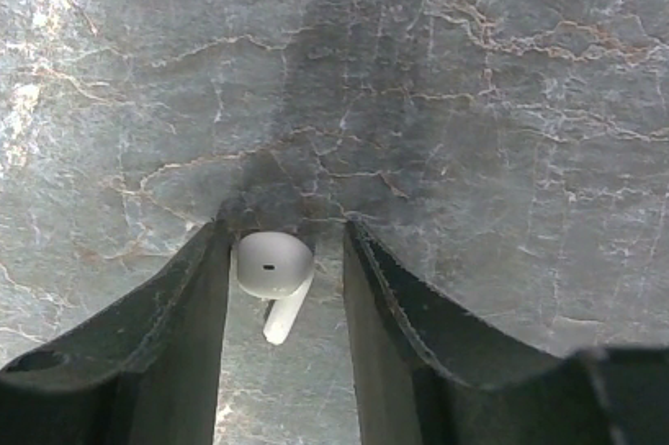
Compute the depth of the white earbud at (x=272, y=264) in camera coordinates. [centimetres] A rough figure will do. -> 15
